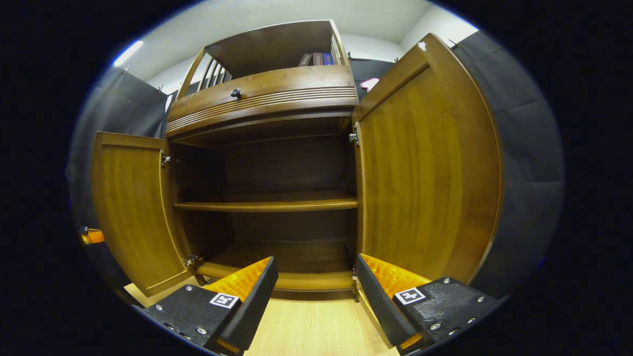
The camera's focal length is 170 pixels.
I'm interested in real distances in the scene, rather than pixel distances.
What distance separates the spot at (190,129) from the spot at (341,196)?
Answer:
Roughly 45.6 cm.
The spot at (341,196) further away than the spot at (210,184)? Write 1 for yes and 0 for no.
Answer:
0
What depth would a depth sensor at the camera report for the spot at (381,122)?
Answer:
Roughly 21.5 cm.
